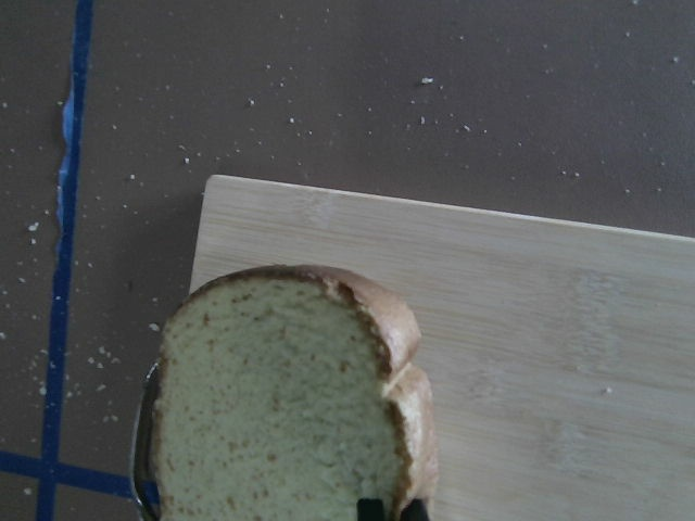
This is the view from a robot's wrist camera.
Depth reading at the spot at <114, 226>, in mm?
Looks like 246 millimeters.
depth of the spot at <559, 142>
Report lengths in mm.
It's roughly 205 millimeters from the lens.
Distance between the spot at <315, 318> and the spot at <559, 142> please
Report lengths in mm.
~131 millimeters
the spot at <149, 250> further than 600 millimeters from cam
no
